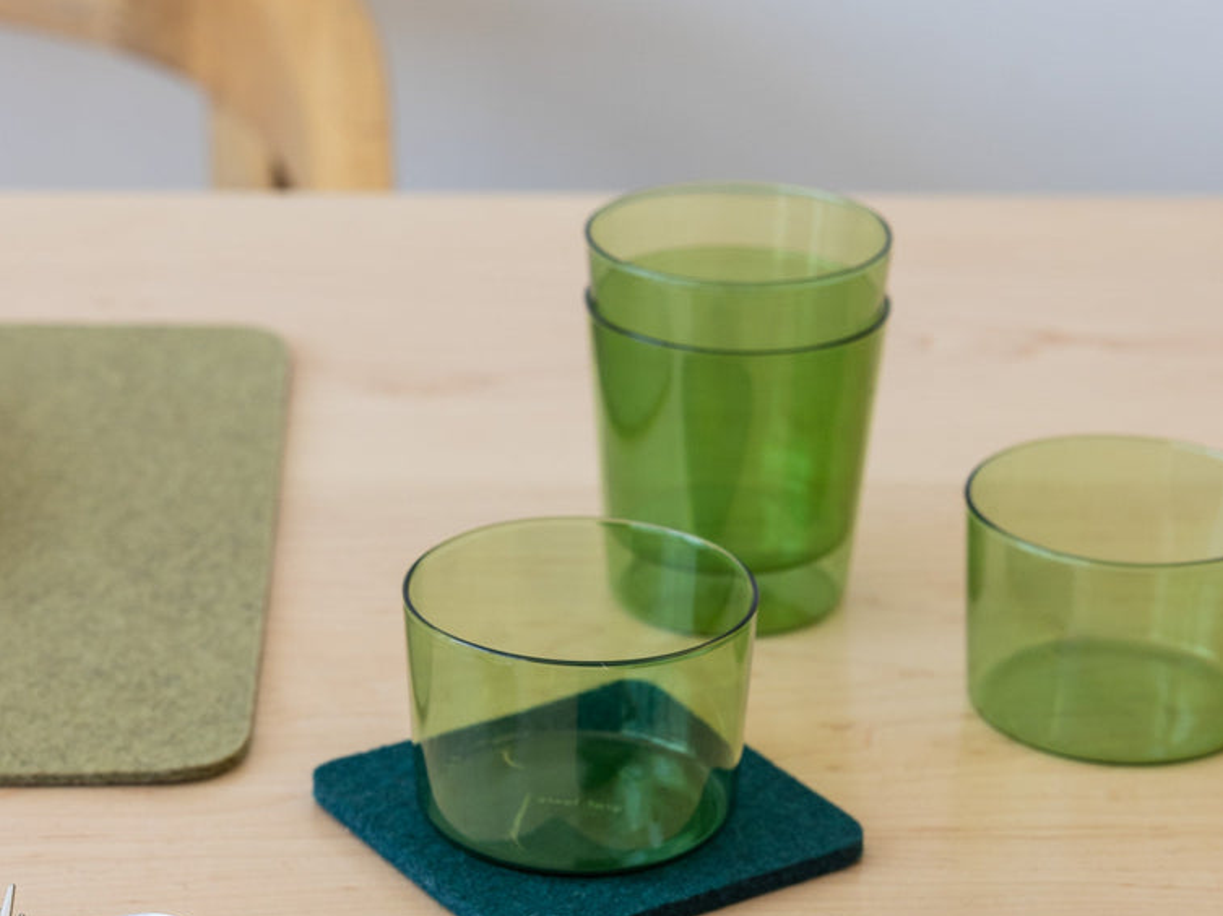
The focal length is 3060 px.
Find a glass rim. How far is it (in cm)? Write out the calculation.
Pixel: (608, 523)
Edges: (403, 587), (759, 593)
Size in pixels = sqrt((759 - 403)**2 + (593 - 587)**2) = 356 px
Actual size ~ 8.5 cm
Distance = focal length * actual size / size in pixels = 3060 * 8.5 / 356 = 73.1 cm
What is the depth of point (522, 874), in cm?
72.7
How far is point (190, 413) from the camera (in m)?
0.995
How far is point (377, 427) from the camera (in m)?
0.990
